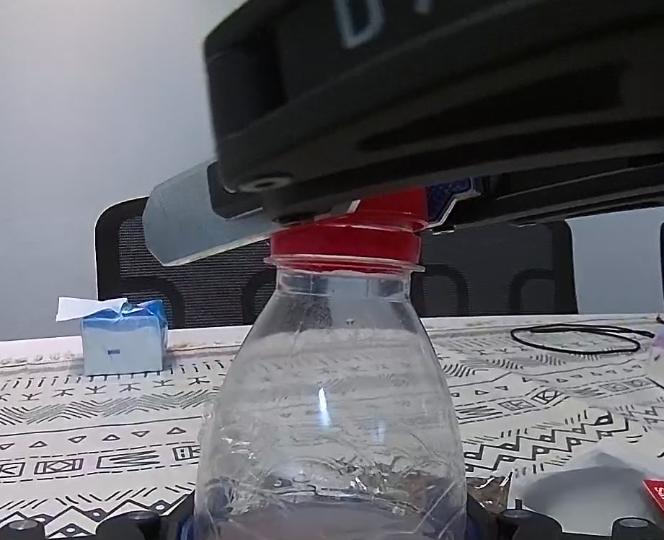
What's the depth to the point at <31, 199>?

The point at <31, 199> lies at roughly 149.5 cm from the camera.

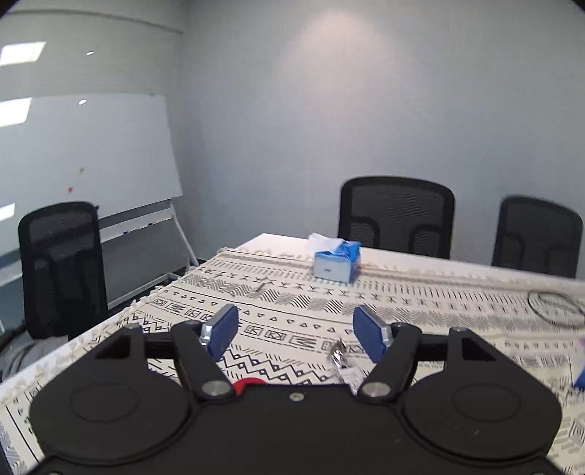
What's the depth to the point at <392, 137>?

The point at <392, 137> lies at roughly 146.5 cm from the camera.

